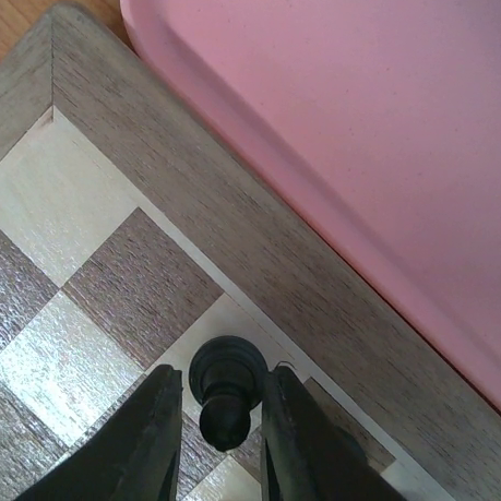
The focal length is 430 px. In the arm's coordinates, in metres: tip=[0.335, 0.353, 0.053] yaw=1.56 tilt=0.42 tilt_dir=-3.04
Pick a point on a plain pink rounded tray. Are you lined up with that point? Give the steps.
Plain pink rounded tray: at (398, 105)
Going straight down, the gripper lands at: (225, 389)
Gap right in the picture ≈ 0.048 m
Gap up in the picture ≈ 0.072 m
Picture right, in the arm's axes = (cos(yaw), sin(yaw)) = (cos(1.56), sin(1.56)) = (0.011, 1.000)
Picture up, in the arm's axes = (-sin(yaw), cos(yaw)) = (-1.000, 0.011)
Move = gap right × picture right + gap up × picture up = 0.048 × (0.011, 1.000) + 0.072 × (-1.000, 0.011) = (-0.071, 0.049) m
New position = tip + move = (0.335, 0.353) + (-0.071, 0.049) = (0.264, 0.402) m
Distance to move = √((-0.071)² + 0.049²) = 0.086 m
Lined up (within 0.02 m)? 0.086 ≥ 0.02, so no
